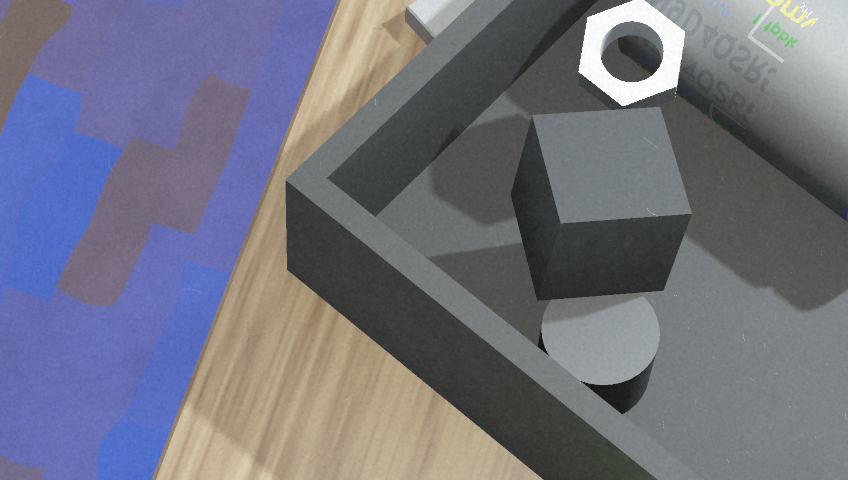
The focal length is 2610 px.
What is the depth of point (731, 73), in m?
1.03
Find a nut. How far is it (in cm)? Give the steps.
Location: (635, 25)
Edges: (583, 48), (680, 63)
Span in the image = √((680 - 583)² + (63 - 48)²) = 98 px
True span ≈ 3.8 cm
Distance = focal length · true span / span in the image = 2610 · 3.8 / 98 = 101.2 cm
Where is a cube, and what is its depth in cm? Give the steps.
Location: (599, 203)
Edges: (593, 111), (608, 294)
Span in the image = √((608 - 593)² + (294 - 111)²) = 184 px
True span ≈ 7.1 cm
Distance = focal length · true span / span in the image = 2610 · 7.1 / 184 = 100.7 cm
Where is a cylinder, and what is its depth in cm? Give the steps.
Location: (604, 343)
Edges: (562, 299), (651, 370)
Span in the image = √((651 - 562)² + (370 - 299)²) = 114 px
True span ≈ 4.4 cm
Distance = focal length · true span / span in the image = 2610 · 4.4 / 114 = 100.7 cm
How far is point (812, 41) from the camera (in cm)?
101.7
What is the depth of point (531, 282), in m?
1.05
